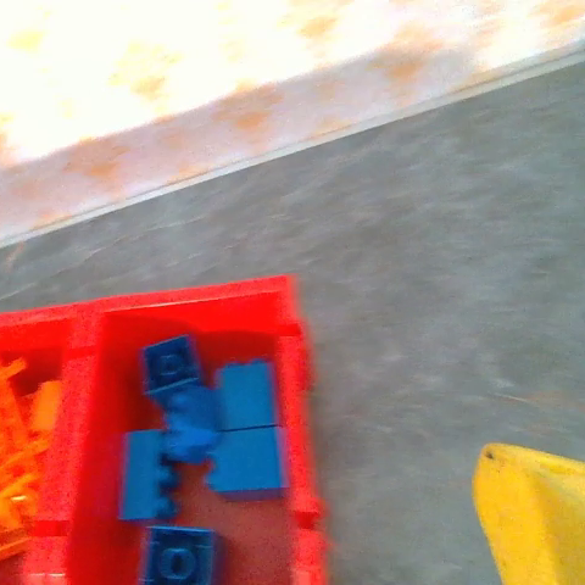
how far left or right do the fingers have to go to be in line with the blue lego seen at [180, 553]
Roughly 2.6 cm left.
Would you say the end effector should go up or down, in its camera view, to point directly at the blue lego seen at [180, 553]?
Looks like down.
How far do I shift left or right to line up with the blue brick seen at [248, 456]?
Roughly 0.8 cm right for the blue brick seen at [248, 456].
